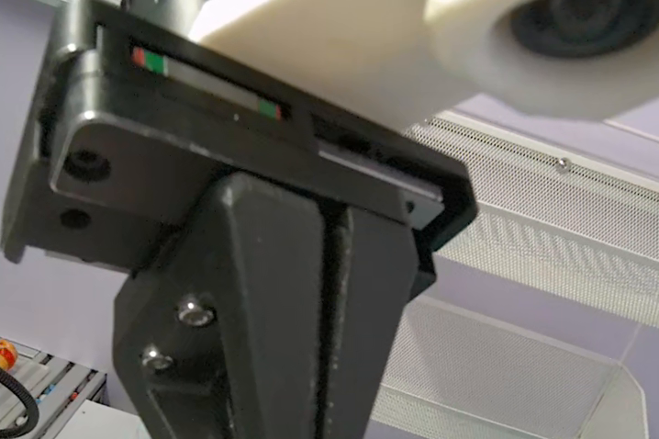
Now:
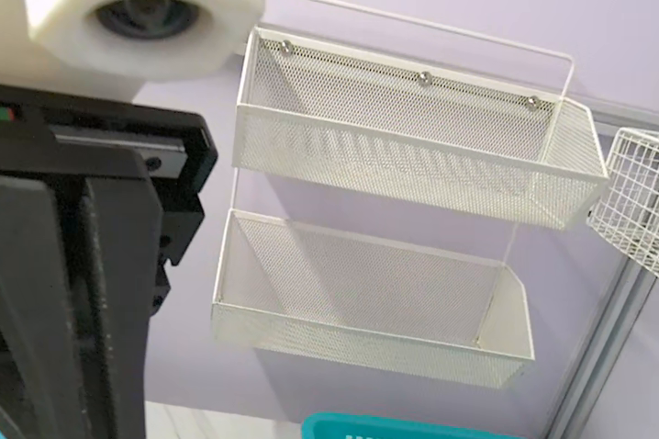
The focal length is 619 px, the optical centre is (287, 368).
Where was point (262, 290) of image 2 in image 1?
hidden
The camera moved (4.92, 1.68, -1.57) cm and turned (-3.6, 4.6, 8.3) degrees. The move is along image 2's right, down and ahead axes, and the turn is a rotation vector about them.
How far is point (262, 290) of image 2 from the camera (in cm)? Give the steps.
Match in image 1: hidden, so can't triangulate
Depth by eye ≈ 70.4 cm
